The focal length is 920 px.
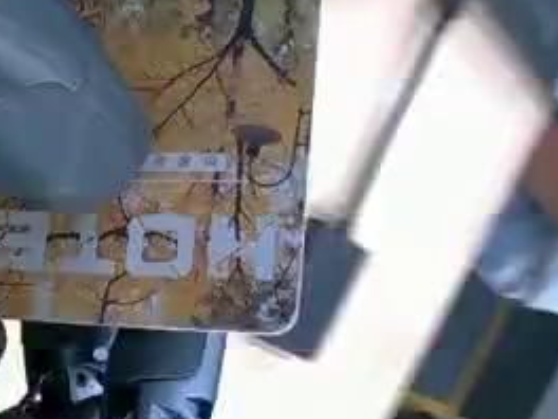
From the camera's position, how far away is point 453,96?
0.554 m

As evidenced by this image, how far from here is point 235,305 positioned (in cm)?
11.7

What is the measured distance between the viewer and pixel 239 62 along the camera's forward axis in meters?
0.126

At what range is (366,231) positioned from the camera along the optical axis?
1.737ft

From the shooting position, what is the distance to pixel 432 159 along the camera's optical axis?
22.12 inches

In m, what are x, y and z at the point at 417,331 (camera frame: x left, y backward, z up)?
(-0.088, -0.618, -0.081)

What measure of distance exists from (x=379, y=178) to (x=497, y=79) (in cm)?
11.9

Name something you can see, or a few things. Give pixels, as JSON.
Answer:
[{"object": "card", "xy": [140, 49]}]

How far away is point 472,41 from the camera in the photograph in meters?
0.552

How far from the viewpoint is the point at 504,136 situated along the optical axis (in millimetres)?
619

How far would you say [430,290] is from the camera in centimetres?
61.2

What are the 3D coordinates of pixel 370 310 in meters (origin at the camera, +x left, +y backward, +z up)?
(-0.053, -0.563, -0.061)

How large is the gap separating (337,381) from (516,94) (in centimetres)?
21.4
